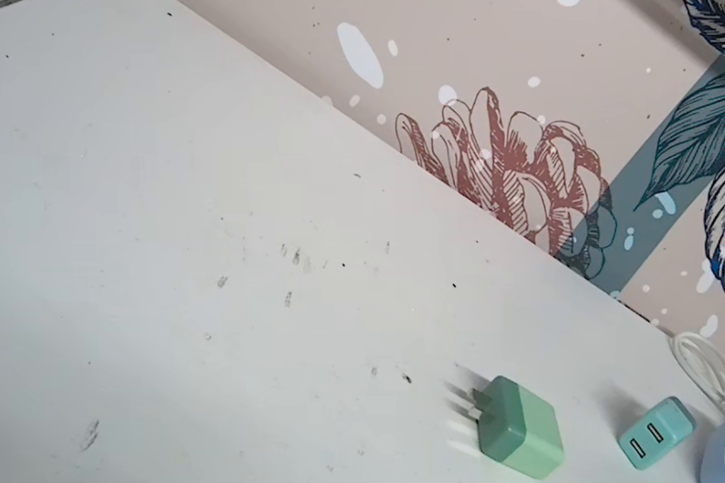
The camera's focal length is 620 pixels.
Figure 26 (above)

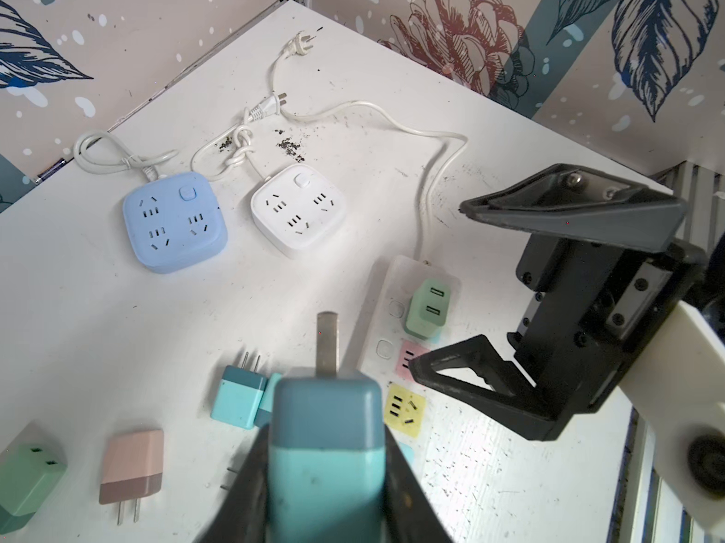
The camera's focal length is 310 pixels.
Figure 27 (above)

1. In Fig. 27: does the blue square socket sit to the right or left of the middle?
Left.
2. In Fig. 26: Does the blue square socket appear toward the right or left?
Right.
